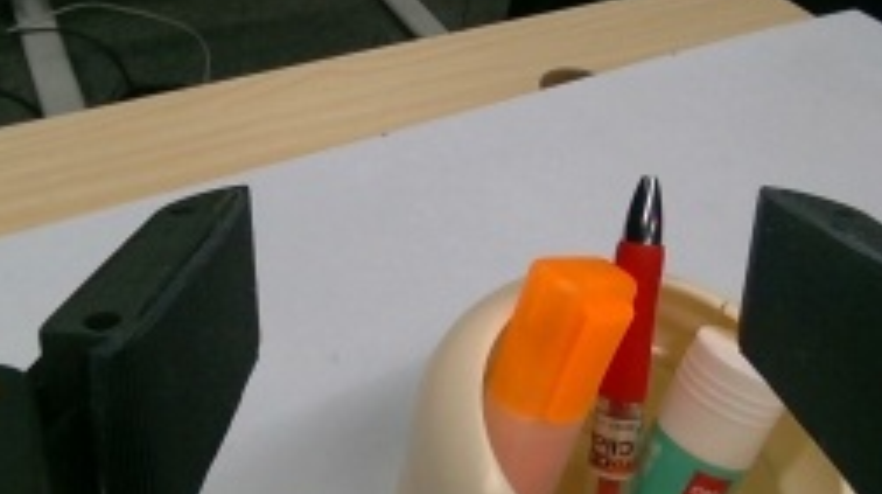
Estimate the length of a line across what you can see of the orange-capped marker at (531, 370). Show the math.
Actual size ≈ 2.6 cm
Endpoints: (490, 352), (595, 399)
Size in pixels = √((595 − 490)² + (399 − 352)²) = 115 px
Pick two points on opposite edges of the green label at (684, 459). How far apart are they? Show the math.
Actual size ≈ 2.2 cm
Endpoints: (652, 441), (734, 487)
Size in pixels = √((734 − 652)² + (487 − 441)²) = 94 px
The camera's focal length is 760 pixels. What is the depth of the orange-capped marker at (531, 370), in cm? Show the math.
Distance = focal length × actual size ÷ size in pixels = 760 × 2.6 ÷ 115 = 17.2 cm
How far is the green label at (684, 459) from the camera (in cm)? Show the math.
Distance = focal length × actual size ÷ size in pixels = 760 × 2.2 ÷ 94 = 17.8 cm
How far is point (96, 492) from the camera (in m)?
0.071
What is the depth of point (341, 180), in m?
0.346
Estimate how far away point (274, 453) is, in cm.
24.8
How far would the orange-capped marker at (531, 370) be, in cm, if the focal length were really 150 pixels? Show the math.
Distance = focal length × actual size ÷ size in pixels = 150 × 2.6 ÷ 115 = 3.4 cm
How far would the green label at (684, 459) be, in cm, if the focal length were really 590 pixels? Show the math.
Distance = focal length × actual size ÷ size in pixels = 590 × 2.2 ÷ 94 = 13.8 cm
